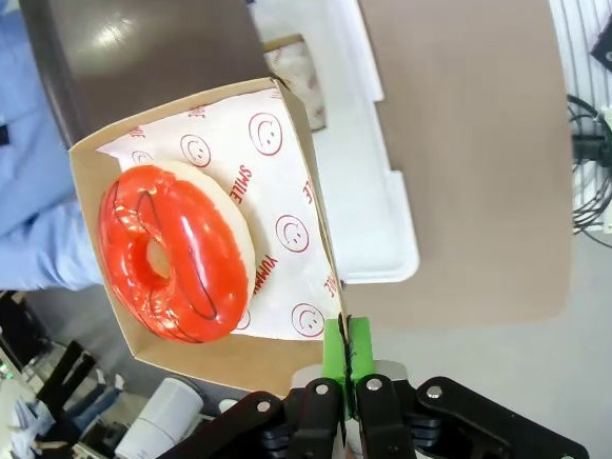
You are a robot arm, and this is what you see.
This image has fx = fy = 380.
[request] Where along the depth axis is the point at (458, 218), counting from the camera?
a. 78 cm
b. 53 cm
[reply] b
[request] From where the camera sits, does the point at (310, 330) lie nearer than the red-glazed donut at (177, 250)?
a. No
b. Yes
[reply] a
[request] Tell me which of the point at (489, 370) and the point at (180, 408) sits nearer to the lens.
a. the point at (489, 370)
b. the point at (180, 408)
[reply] a
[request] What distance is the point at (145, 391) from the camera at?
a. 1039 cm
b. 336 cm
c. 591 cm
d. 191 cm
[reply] b
